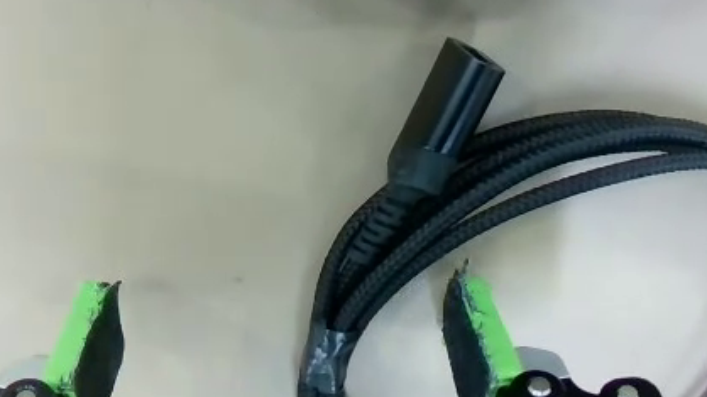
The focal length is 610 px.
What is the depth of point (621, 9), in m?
0.127
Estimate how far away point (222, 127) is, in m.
0.141
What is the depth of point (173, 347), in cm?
16.3
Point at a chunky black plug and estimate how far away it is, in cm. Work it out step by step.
Pixel: (464, 78)
Opposite edges: (409, 189), (478, 51)
Apparent size = sqrt((478 - 409)^2 + (189 - 51)^2) = 154 px
True size ≈ 3.2 cm
Distance from the camera = focal length * true size / apparent size = 610 * 3.2 / 154 = 12.7 cm
